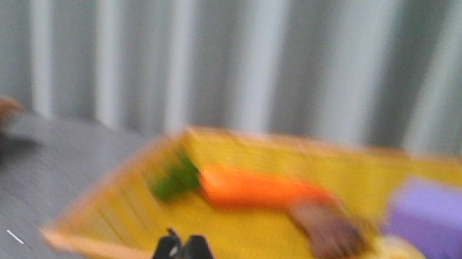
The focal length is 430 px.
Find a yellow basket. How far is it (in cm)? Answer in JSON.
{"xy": [114, 225], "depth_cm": 36.0}
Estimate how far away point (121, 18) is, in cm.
71.1
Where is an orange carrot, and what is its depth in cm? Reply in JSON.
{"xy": [227, 188], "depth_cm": 45.0}
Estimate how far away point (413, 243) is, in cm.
35.5
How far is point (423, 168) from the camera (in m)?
0.447
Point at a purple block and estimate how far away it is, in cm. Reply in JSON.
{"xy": [425, 208], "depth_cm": 35.4}
